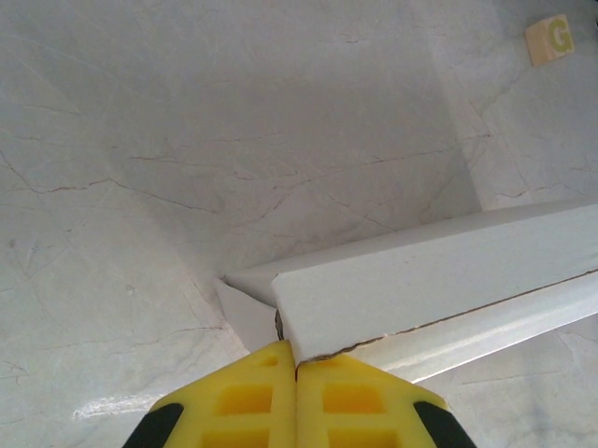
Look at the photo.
<question>I'm trying to aim at the small wooden block — tell me the sideways and up/down shift.
(1) 0.193 metres to the right, then 0.078 metres down
(2) 0.193 metres to the left, then 0.078 metres up
(3) 0.193 metres to the left, then 0.078 metres down
(4) 0.193 metres to the right, then 0.078 metres up</question>
<answer>4</answer>
<question>Would the gripper still be short of the small wooden block after advancing 0.5 metres in the direction it points?
(1) Yes
(2) No</question>
<answer>2</answer>
